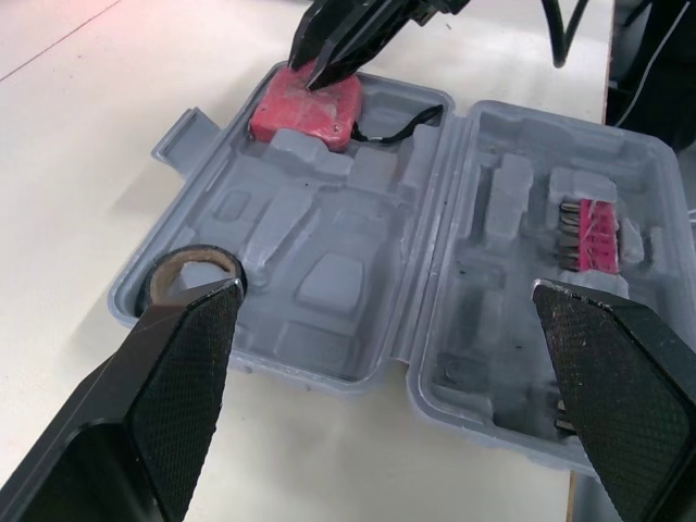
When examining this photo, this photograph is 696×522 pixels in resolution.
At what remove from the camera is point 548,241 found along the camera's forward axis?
0.218 metres

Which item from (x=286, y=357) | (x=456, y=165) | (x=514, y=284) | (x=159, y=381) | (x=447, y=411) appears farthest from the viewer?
(x=456, y=165)

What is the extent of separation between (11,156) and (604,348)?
1.005 ft

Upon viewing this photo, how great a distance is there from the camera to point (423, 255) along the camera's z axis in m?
0.199

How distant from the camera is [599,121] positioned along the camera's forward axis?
0.940 feet

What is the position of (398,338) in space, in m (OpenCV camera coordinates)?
(0.022, 0.033, 0.174)

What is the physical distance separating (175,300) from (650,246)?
0.229 m

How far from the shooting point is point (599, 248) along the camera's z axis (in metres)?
0.204

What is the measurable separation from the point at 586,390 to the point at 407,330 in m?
0.100

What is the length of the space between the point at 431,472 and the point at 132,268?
0.151 m

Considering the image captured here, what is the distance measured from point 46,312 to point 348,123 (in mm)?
182

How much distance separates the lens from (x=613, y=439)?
69mm

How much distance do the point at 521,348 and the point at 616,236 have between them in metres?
0.080

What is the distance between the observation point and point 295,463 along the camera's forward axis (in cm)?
15.9

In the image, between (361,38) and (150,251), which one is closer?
(150,251)

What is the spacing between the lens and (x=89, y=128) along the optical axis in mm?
262

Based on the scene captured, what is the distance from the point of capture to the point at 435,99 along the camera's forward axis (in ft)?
0.871

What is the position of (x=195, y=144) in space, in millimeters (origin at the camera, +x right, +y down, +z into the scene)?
(-82, -62, 229)

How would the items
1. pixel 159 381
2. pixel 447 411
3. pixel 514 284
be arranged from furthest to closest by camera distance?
pixel 514 284, pixel 447 411, pixel 159 381

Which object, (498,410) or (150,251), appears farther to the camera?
(150,251)

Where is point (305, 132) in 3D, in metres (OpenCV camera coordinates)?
(-0.024, -0.073, 0.244)

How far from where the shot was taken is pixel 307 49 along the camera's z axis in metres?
0.258

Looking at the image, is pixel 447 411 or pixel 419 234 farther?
pixel 419 234
